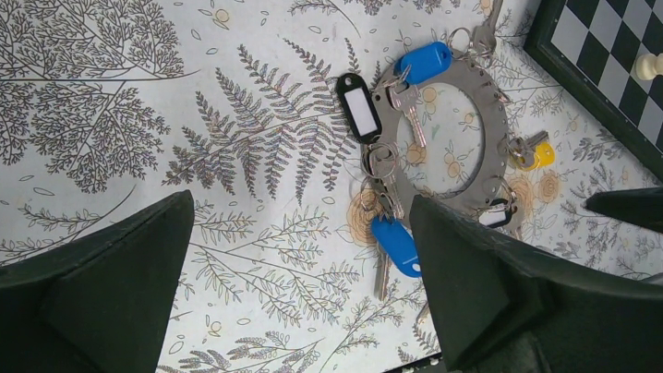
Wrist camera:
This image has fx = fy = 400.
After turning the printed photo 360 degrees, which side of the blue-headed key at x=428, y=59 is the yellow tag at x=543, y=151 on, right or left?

right

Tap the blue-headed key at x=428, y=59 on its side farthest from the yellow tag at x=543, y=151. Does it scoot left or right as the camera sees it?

right

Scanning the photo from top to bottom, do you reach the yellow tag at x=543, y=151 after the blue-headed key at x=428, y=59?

yes

